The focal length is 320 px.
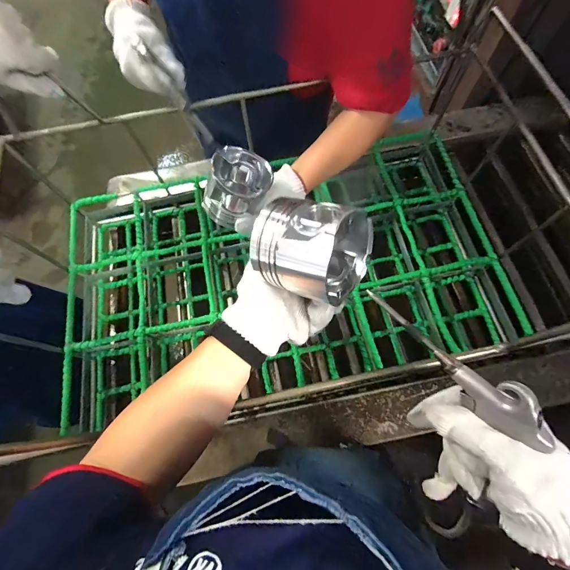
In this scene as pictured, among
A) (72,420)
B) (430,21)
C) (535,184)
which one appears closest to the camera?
(72,420)

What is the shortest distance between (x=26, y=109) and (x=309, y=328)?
2.323 m

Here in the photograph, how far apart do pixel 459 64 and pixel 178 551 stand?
995 mm

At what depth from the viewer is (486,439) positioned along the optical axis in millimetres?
245

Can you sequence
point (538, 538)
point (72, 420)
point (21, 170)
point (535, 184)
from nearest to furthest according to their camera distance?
point (538, 538) → point (72, 420) → point (535, 184) → point (21, 170)

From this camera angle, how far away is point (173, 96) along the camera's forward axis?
0.487 metres

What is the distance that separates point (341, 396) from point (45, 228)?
1.747 metres

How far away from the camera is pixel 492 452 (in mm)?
241

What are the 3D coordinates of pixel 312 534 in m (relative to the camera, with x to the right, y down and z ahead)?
(0.018, 0.159, 0.202)

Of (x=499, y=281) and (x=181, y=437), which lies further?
(x=499, y=281)

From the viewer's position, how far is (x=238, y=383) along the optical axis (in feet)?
1.107

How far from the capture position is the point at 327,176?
0.539 metres

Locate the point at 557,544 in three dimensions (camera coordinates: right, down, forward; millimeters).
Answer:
(196, 187, 228)

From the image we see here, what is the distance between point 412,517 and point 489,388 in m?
0.192

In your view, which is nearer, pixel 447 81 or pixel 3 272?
pixel 3 272

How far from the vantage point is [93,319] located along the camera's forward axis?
66.5 centimetres

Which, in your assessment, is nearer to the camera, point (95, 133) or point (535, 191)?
point (535, 191)

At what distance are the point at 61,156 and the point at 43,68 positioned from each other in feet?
5.289

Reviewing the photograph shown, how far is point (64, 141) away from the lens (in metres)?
1.688

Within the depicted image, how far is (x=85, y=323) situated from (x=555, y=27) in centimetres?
105.9

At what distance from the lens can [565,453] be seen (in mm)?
245

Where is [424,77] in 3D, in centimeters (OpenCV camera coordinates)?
(41.7, -62.0, 94.7)

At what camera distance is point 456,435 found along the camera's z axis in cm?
25.8
